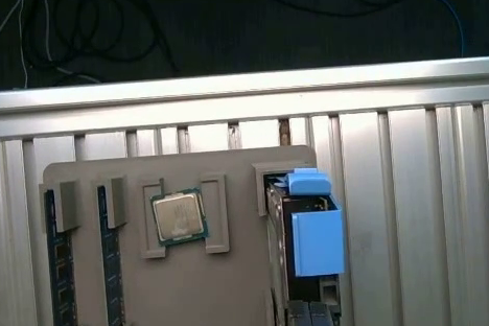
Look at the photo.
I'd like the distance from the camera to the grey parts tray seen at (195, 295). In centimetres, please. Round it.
32 cm
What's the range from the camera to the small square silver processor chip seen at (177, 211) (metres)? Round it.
0.30 m
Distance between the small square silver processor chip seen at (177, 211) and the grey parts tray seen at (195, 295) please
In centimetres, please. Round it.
7 cm
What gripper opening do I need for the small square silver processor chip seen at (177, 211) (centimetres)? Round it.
4 cm
